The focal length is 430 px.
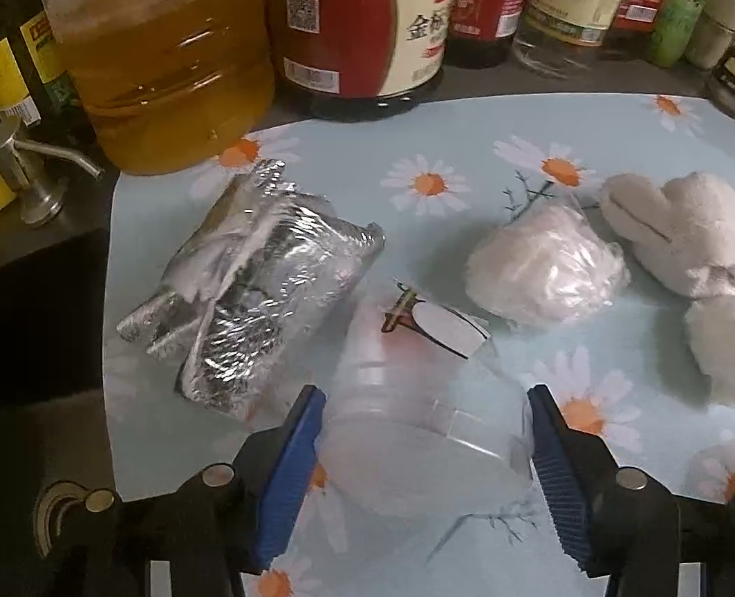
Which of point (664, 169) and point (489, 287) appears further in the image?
point (664, 169)

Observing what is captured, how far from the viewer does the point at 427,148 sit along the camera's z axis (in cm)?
21.5

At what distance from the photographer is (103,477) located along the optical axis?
14.0cm

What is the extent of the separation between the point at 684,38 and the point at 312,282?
0.375 metres

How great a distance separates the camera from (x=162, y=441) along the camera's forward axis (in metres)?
0.148

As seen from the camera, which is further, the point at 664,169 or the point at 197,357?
the point at 664,169

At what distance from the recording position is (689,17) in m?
0.220

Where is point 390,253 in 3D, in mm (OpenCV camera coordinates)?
(10, -20, 186)

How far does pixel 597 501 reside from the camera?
6.2 cm

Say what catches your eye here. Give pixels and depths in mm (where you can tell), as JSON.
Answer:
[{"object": "white cloth", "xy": [682, 232], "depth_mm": 142}, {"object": "crumpled foil wrapper", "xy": [260, 289], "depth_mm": 122}, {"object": "clear plastic cup", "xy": [419, 422]}, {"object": "soap pump", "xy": [28, 173]}]

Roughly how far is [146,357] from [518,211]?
0.182 m

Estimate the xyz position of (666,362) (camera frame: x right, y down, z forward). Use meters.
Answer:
(0.135, 0.031, 0.160)

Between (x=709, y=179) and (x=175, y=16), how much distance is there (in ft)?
0.808

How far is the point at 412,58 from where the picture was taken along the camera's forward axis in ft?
0.635

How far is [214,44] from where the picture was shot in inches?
6.52

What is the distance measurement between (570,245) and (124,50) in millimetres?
201

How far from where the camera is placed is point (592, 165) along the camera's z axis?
21.2 cm

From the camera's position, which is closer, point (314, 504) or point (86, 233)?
point (314, 504)
